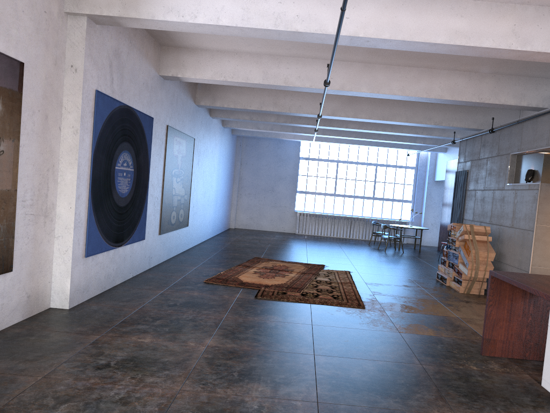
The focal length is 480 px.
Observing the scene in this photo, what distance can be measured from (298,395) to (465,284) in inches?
238

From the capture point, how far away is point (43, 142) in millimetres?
5269

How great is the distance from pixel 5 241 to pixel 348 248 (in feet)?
37.2

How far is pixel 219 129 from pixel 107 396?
1165 centimetres

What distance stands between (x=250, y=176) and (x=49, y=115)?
1332cm

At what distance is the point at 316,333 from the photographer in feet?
18.5

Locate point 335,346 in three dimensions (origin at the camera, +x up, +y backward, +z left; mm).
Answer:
(-1417, -5227, -443)

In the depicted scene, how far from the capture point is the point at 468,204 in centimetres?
1121

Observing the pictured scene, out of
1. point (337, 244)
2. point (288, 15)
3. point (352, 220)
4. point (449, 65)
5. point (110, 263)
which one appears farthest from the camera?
point (352, 220)

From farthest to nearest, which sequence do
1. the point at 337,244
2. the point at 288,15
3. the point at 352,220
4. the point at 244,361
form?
the point at 352,220, the point at 337,244, the point at 288,15, the point at 244,361

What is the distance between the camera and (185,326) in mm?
5471

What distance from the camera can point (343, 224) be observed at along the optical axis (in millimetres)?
18419

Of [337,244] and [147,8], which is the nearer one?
[147,8]

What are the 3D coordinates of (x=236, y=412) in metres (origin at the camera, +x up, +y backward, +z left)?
(-1.44, -3.50, 0.43)

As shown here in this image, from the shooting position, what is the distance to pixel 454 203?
12085 mm

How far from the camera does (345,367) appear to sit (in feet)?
15.1

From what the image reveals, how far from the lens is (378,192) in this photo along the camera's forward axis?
1869 cm

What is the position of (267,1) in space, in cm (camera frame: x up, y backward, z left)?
(245, -542, 32)

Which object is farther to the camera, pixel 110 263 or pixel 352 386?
pixel 110 263

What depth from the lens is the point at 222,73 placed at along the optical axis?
8.32 m

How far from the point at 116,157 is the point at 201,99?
4808 mm

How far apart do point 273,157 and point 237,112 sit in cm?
564

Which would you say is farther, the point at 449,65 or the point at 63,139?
the point at 449,65
